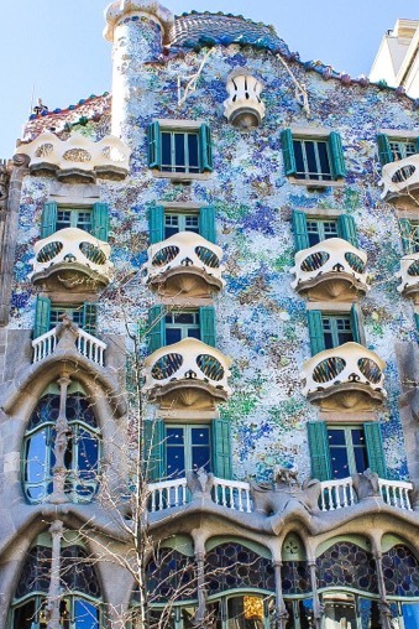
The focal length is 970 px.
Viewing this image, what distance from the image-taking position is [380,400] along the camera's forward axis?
20237 millimetres

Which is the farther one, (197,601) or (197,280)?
(197,280)

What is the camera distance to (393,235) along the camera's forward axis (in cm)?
2328

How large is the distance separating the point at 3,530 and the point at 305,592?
5.62 m

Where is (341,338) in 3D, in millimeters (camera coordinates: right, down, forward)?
(2939, 534, 21556)

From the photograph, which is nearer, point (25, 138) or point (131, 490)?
point (131, 490)

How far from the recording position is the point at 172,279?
69.3ft

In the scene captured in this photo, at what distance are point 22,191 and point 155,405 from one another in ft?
21.0

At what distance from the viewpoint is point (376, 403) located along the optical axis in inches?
801

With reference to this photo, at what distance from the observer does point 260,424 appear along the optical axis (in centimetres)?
2003

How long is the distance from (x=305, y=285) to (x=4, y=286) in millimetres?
6563

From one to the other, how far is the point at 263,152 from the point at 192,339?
6.38m

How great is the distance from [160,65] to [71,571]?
13.3m

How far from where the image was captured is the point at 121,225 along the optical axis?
22.4 m

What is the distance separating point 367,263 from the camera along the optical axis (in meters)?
22.7

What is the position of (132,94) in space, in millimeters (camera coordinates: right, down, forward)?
(-1909, -5476, 24380)

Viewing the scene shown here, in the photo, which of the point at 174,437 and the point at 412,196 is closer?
the point at 174,437

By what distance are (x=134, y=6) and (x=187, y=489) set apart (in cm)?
1375

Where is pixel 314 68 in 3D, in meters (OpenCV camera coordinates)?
(2.79, -6.51, 25.78)

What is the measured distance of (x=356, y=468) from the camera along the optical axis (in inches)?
782

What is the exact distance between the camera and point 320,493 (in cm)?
1864
